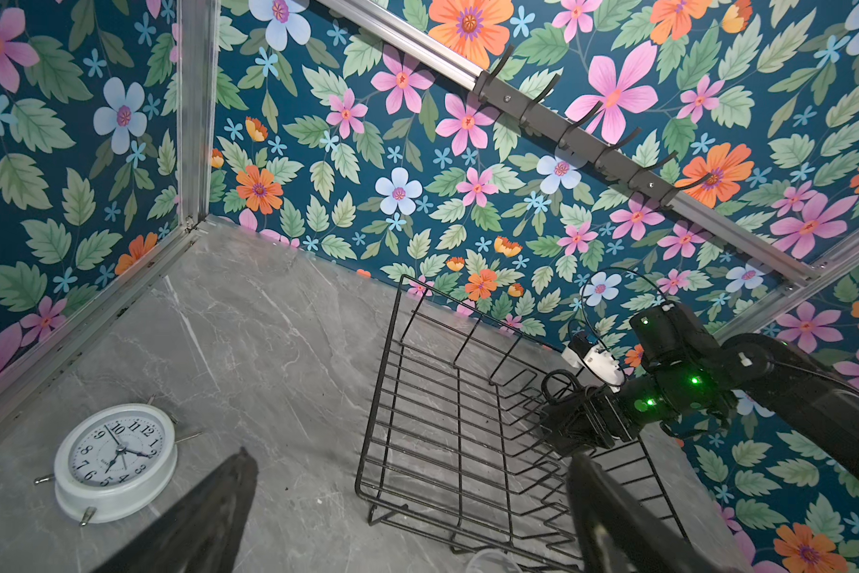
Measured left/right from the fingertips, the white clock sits 10.4 in left.
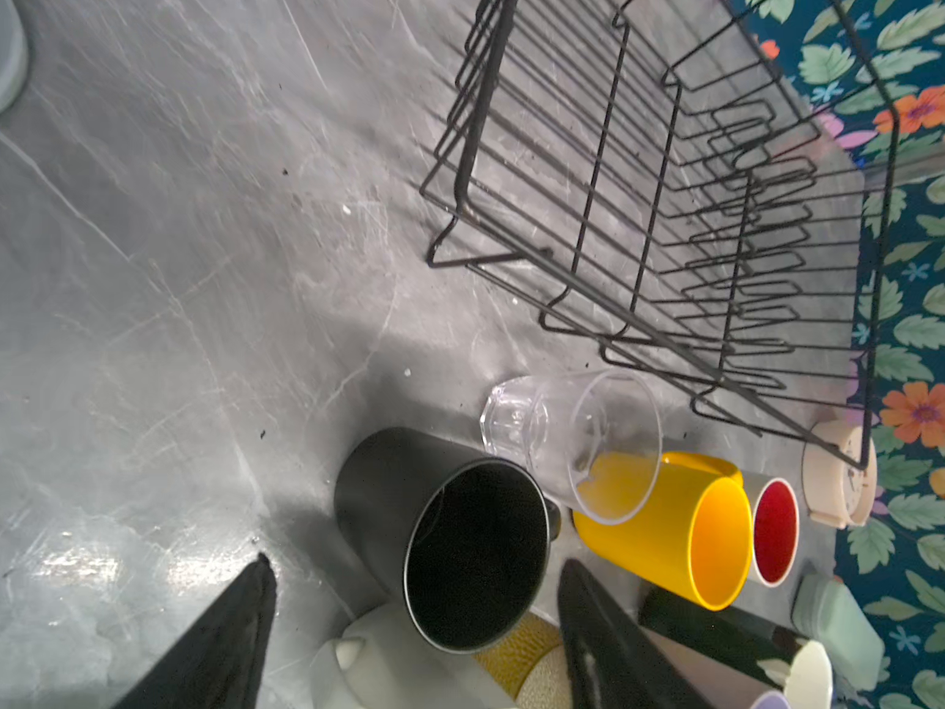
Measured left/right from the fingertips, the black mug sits 1.3 in right.
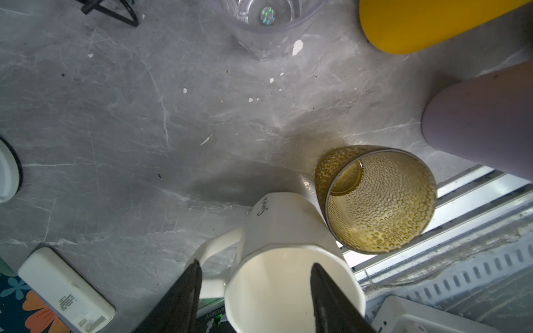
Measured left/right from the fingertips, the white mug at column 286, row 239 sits 0.7 in right.
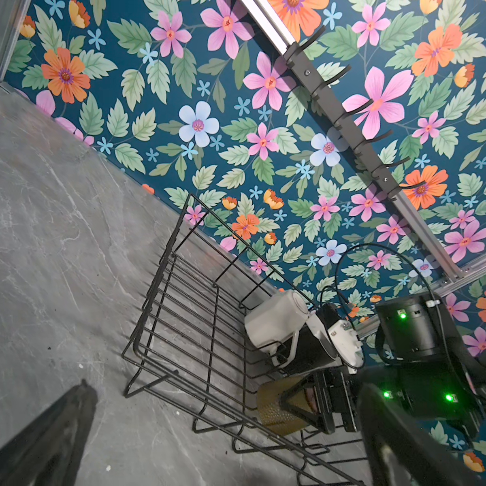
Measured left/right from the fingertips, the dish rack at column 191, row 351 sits 2.1 in left.
